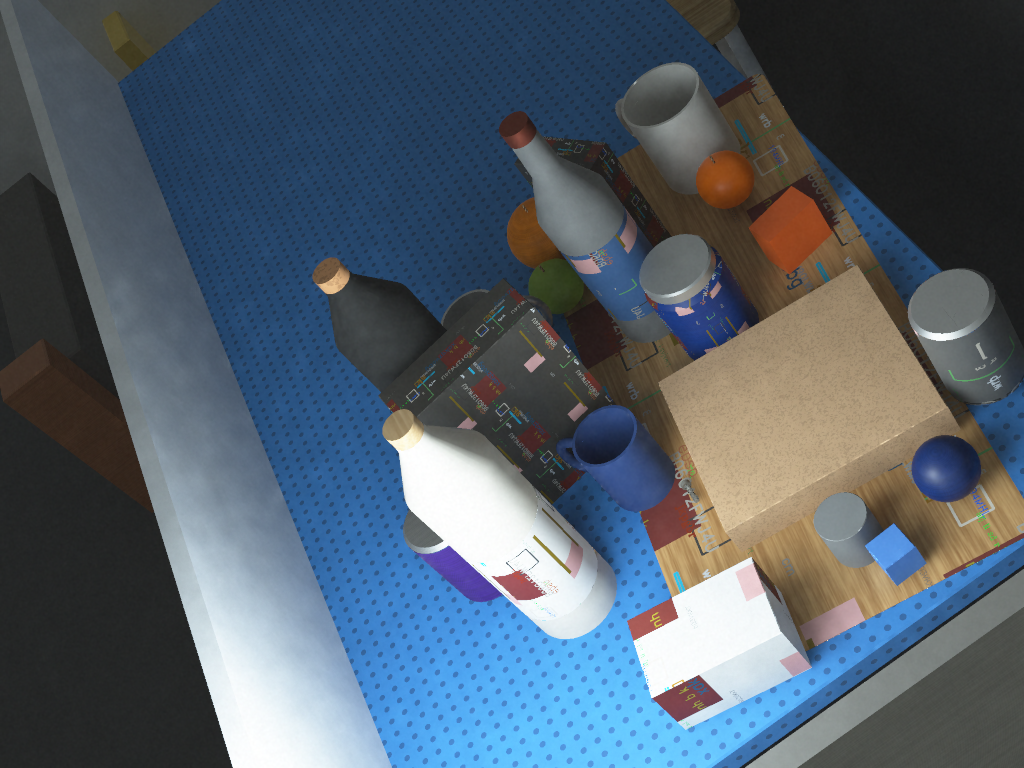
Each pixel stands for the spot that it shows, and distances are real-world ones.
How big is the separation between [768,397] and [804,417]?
1.82 inches

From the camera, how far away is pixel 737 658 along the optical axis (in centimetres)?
130.3

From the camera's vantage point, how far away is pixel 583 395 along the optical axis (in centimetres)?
152.5

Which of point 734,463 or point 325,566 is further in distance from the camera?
point 325,566

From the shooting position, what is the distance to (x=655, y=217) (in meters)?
1.65

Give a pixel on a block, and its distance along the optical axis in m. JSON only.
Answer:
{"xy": [790, 230], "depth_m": 1.560}

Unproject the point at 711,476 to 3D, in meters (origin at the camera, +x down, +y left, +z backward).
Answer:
(0.084, -0.181, -1.451)

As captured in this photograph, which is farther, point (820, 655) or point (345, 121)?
point (345, 121)

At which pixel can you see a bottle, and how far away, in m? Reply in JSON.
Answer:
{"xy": [588, 229], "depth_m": 1.505}

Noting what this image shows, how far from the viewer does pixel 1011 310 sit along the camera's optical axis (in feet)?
8.44

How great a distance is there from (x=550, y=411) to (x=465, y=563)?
0.16 metres

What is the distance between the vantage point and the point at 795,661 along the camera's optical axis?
4.346 ft

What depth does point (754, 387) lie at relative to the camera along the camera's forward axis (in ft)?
4.86

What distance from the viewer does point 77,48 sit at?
2.42 m

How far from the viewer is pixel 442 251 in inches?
74.10

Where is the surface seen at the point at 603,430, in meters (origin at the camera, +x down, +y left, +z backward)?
(0.044, -0.087, -1.520)

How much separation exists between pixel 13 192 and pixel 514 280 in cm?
224.0

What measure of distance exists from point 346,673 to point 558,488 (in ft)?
0.91
